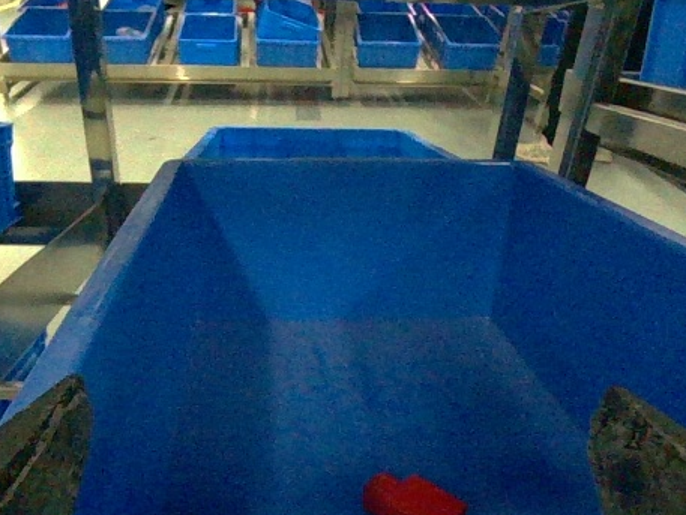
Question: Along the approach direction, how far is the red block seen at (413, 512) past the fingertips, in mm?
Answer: Approx. 149 mm.

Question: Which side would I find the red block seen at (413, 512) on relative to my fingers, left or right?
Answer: The answer is right.

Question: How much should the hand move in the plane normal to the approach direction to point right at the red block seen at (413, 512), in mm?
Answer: It's 64 mm to the right and 224 mm down.

